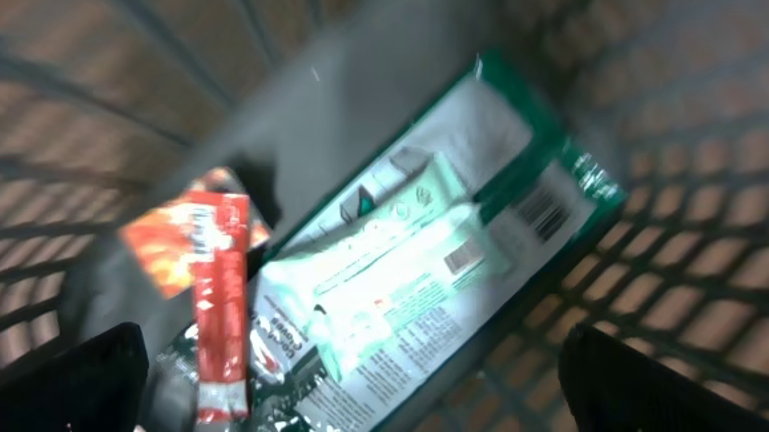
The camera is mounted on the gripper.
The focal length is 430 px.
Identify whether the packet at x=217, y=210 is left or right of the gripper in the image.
left
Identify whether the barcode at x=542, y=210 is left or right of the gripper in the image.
right
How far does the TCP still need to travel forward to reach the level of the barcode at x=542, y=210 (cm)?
roughly 18.6 centimetres
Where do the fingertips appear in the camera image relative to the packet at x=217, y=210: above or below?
below
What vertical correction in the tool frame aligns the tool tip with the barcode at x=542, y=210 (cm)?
6.7 centimetres down
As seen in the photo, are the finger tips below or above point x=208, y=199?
below
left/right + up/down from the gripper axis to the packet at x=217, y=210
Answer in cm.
7.7 centimetres left; 4.6 centimetres down
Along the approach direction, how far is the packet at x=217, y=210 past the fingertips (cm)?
roughly 14.8 centimetres
